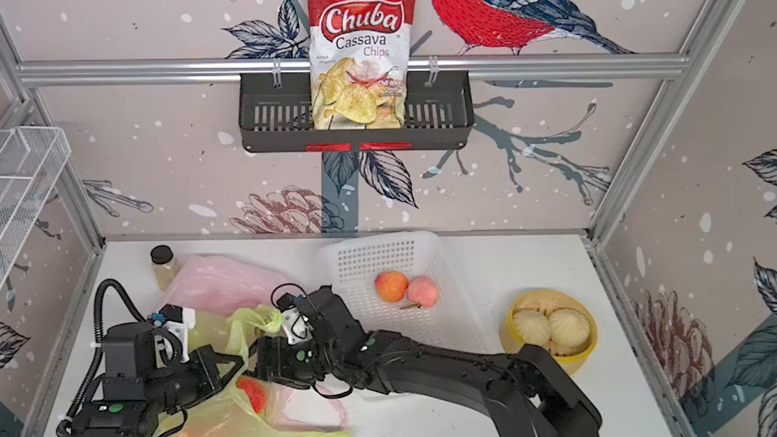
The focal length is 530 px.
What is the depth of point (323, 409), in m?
0.955
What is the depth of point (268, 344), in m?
0.817
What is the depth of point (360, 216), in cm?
125.0
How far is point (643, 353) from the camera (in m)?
1.077
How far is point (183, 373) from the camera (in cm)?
72.4
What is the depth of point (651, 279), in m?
1.109
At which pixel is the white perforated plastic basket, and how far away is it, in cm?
(351, 263), 110.3 cm
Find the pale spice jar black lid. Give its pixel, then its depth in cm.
(162, 255), 106.8 cm
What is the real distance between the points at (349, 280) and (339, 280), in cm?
2.0
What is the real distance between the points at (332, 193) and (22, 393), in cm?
74.9
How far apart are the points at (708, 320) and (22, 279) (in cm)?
127.2
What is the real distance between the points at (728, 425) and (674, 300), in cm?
24.1
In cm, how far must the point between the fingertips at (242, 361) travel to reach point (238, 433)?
10.8
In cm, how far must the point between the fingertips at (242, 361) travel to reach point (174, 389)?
14.1
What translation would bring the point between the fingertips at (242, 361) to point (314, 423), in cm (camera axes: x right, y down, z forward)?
11.1, 12.5, 10.4
